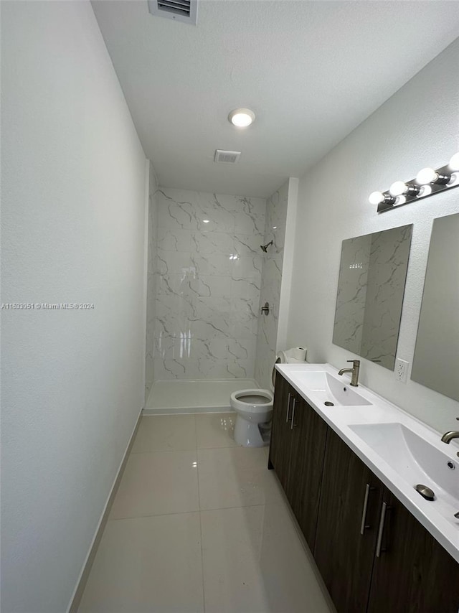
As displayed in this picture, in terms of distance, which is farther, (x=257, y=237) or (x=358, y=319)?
(x=257, y=237)

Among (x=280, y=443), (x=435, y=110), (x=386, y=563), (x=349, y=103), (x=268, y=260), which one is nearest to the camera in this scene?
(x=386, y=563)

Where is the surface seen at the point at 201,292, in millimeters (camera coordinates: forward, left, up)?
(3455, 376, 191)

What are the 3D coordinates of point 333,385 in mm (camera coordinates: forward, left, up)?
(1697, -698, -530)

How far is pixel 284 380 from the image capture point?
177cm

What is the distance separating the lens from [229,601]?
3.88 feet

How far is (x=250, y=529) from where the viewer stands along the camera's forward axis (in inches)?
60.0

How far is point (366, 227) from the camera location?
1629mm

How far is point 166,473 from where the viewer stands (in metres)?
1.92

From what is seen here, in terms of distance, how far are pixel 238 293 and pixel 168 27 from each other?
8.78 ft

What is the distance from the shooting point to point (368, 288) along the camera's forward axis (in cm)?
159

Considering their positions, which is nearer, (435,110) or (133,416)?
(435,110)

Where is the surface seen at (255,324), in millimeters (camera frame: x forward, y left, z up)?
(3648, -377, -253)

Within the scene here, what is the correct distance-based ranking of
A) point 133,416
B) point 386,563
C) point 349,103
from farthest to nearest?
point 133,416 > point 349,103 > point 386,563

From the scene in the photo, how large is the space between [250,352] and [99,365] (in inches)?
102

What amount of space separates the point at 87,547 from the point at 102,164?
74.2 inches

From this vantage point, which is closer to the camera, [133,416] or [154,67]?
[154,67]

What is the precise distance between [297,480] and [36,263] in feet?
5.53

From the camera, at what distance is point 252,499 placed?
1.72 meters

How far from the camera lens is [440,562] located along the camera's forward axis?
66 cm

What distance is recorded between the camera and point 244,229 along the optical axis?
3439 mm

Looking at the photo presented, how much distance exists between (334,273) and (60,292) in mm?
1754

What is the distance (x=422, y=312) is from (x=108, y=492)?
205 centimetres
